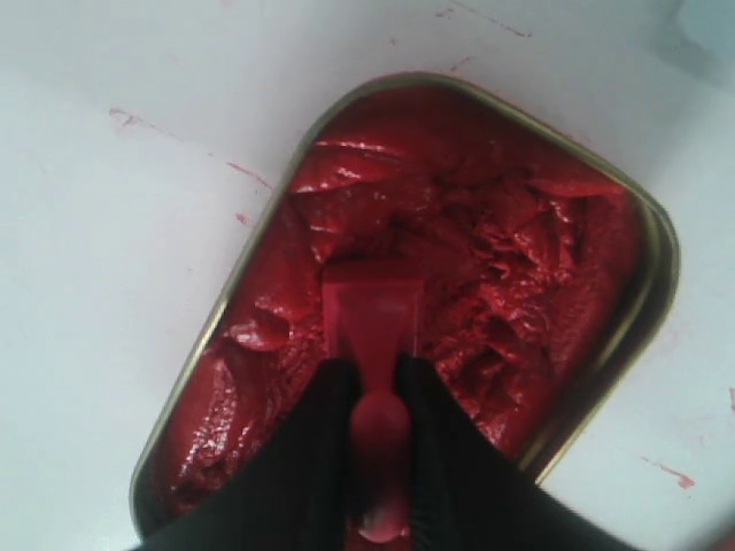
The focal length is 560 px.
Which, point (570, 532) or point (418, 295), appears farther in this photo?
point (418, 295)

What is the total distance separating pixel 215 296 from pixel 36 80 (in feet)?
0.23

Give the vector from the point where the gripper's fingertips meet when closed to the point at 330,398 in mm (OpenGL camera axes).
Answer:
(-8, 7, 24)

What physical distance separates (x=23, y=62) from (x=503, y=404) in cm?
14.0

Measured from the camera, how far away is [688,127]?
130 mm

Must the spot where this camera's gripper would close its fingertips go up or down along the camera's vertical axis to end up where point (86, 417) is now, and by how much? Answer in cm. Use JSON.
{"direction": "down", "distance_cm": 2.0}

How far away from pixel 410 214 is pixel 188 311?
3.06 inches

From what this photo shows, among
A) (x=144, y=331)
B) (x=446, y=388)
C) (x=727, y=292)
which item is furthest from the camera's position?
(x=144, y=331)

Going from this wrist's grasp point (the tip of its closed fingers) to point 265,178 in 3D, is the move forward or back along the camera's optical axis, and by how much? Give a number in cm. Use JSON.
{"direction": "forward", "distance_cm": 2.4}

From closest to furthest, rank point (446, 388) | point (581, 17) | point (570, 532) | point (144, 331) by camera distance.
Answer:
point (570, 532) < point (446, 388) < point (581, 17) < point (144, 331)

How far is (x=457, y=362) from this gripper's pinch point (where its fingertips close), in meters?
0.02

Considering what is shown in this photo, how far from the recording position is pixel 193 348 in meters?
0.16

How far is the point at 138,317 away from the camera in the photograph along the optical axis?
0.535 feet

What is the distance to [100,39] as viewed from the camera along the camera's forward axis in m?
0.14

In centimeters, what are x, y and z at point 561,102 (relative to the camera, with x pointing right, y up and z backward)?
(4.5, 3.4, -13.1)

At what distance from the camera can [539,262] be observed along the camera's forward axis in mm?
120

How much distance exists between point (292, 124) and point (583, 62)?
0.225 feet

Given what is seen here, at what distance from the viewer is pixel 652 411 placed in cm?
15.9

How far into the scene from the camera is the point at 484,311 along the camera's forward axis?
0.12 m

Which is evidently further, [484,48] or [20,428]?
[20,428]

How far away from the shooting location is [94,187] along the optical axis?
15.0 cm

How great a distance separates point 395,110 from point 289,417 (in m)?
0.06

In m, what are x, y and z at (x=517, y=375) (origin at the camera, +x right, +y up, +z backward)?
(0.034, -0.028, -0.125)

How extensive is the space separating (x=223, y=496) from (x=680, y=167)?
0.399ft

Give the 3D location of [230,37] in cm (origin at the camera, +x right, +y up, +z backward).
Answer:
(-3.2, 5.0, -13.2)

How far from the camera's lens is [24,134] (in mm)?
146

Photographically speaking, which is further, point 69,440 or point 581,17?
point 69,440
